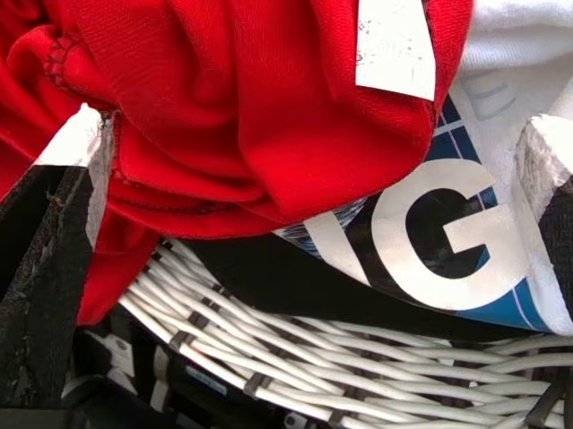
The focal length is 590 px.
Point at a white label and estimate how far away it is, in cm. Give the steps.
Position in the image: (394, 39)
Endpoints: (358, 25), (427, 28)
Span in the image = sqrt((427 - 358)^2 + (28 - 25)^2) = 69 px
Actual span ≈ 1.4 cm
Depth = focal length * actual span / span in the image = 590 * 1.4 / 69 = 12.0 cm
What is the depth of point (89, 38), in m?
0.13
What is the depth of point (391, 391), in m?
0.23
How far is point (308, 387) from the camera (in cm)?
25.5
